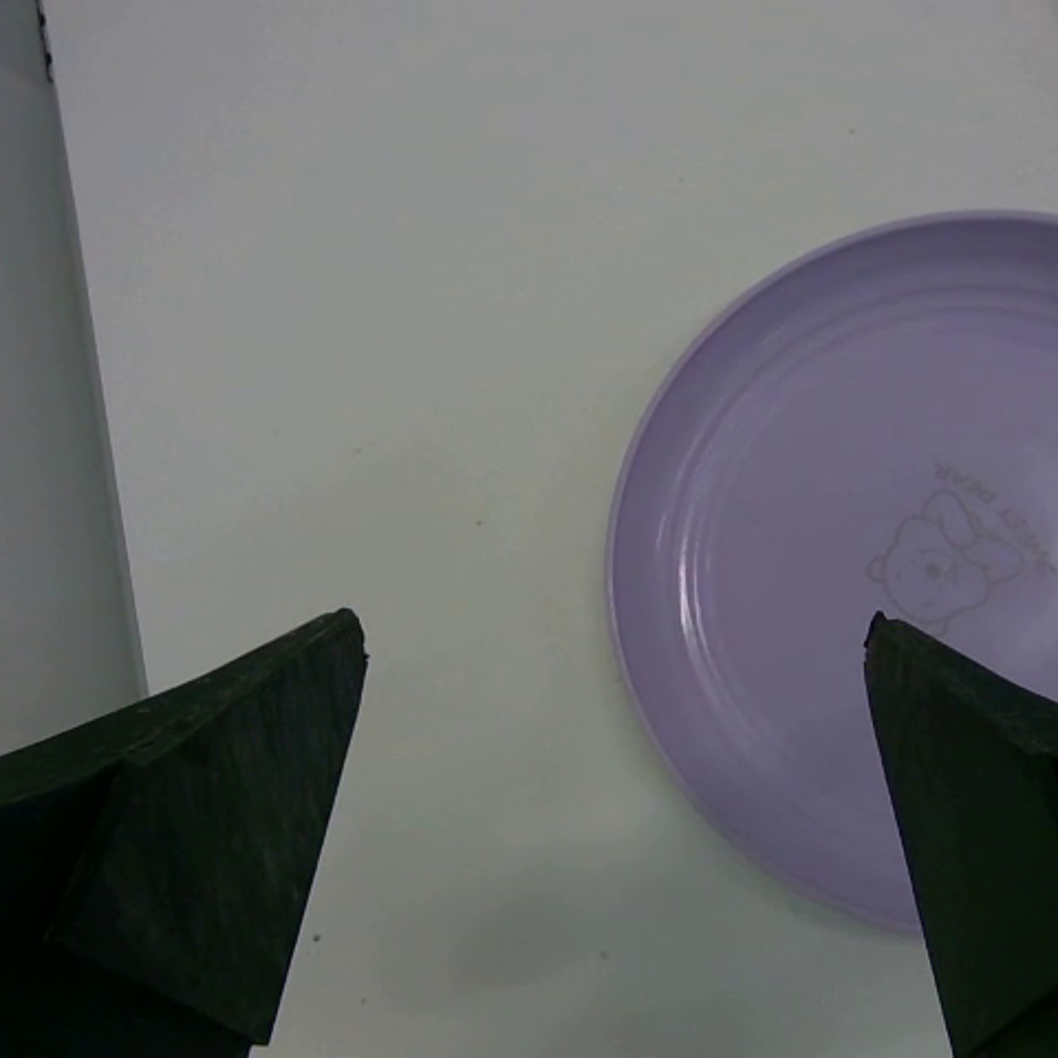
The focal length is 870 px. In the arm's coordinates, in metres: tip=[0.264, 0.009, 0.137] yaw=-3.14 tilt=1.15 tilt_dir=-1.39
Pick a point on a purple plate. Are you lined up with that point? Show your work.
Purple plate: pixel (1012, 430)
Spot straight below the gripper: (781, 681)
Error right in the picture: about 0.072 m
Error up in the picture: about 0.069 m
Picture right, in the arm's axes = (cos(yaw), sin(yaw)) = (cos(-3.14), sin(-3.14)) = (-1.000, -0.002)
Picture up, in the arm's axes = (-sin(yaw), cos(yaw)) = (0.002, -1.000)
Move = error right * picture right + error up * picture up = 0.072 * (-1.000, -0.002) + 0.069 * (0.002, -1.000) = (-0.072, -0.069) m
Target = tip + move = (0.264, 0.009) + (-0.072, -0.069) = (0.192, -0.060) m
Length of the move = sqrt((-0.072)^2 + (-0.069)^2) = 0.100 m
Lined up (within 0.02 m)? 0.100 >= 0.02, so no
